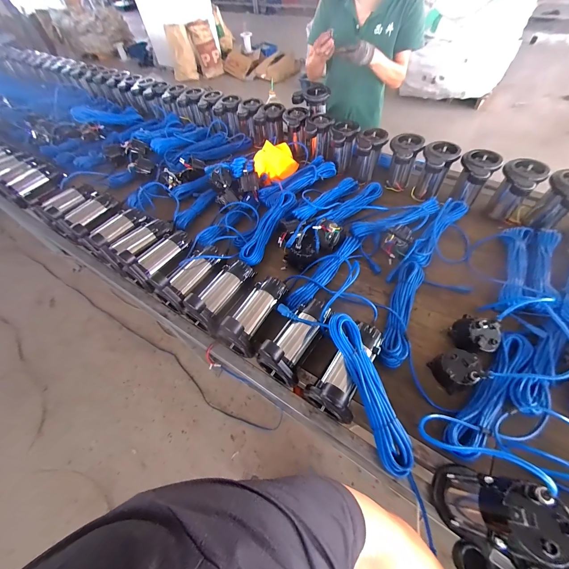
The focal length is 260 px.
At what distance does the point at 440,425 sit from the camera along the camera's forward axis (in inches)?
24.70

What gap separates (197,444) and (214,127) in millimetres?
1652

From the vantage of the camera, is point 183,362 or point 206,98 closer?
point 206,98

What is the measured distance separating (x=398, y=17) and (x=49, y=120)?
178.7 centimetres

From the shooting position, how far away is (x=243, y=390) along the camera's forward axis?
4.648 feet

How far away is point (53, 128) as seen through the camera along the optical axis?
145.7 cm

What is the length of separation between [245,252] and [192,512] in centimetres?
77.1

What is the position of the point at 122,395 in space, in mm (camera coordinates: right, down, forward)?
(-867, 597, 1406)

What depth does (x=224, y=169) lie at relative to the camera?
1.07 m

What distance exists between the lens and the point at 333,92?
127.4 cm

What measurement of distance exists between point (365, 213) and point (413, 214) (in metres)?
0.17

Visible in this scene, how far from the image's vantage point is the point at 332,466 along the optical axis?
1.23 metres

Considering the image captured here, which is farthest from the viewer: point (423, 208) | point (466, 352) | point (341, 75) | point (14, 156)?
point (14, 156)

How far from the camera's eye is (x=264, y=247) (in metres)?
0.92

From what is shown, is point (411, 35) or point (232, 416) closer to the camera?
point (411, 35)

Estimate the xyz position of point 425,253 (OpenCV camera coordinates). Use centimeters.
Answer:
(46.4, -10.2, 86.2)

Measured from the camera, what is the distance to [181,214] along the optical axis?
104.4cm

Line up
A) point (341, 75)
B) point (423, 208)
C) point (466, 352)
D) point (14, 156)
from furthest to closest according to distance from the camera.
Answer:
point (14, 156), point (341, 75), point (423, 208), point (466, 352)

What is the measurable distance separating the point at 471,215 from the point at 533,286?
454mm

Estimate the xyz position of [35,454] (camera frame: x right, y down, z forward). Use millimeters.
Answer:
(-1156, 790, 1221)

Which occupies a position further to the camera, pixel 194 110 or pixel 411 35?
pixel 194 110

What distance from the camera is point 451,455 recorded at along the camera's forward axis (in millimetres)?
573

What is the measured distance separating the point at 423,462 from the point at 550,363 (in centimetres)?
40.1
